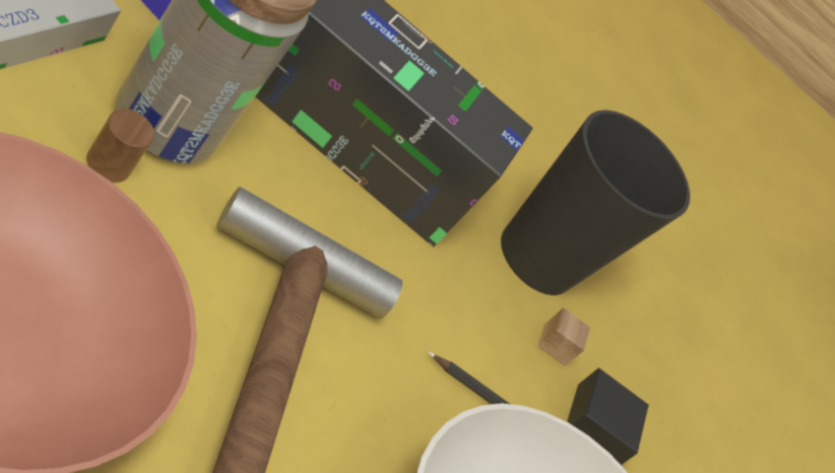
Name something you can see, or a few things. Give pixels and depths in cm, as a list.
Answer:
- box (394,112): 78.8 cm
- cup (590,208): 80.1 cm

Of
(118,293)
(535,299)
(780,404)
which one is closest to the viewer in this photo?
(118,293)

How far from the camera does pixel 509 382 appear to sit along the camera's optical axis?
2.615 feet

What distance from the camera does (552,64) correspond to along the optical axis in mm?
1049

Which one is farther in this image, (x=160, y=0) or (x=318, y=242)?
(x=160, y=0)

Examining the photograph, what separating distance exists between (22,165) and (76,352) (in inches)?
3.93

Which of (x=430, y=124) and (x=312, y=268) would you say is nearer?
(x=312, y=268)

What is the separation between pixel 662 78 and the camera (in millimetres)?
1137

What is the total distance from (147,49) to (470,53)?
337 mm

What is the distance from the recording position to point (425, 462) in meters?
0.648

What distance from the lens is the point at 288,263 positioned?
72.9 cm

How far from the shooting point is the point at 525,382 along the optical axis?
805mm

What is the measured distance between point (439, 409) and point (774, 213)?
475 millimetres

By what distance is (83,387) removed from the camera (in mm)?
621

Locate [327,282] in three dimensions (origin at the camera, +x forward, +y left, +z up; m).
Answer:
(0.742, 0.052, -0.026)

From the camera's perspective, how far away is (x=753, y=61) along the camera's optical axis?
126.1 cm

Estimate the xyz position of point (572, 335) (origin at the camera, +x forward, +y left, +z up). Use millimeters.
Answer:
(821, -98, -63)

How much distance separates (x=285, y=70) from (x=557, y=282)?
0.226 metres
